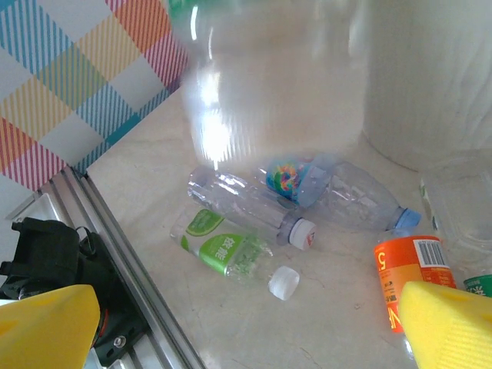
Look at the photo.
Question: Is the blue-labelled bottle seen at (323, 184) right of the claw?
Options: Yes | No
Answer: Yes

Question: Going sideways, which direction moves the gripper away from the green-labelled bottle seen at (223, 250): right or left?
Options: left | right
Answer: right

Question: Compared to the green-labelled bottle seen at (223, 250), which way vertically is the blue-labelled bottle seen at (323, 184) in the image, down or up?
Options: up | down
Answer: up

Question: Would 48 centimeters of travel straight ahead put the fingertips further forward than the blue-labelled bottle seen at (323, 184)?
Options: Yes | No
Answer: Yes

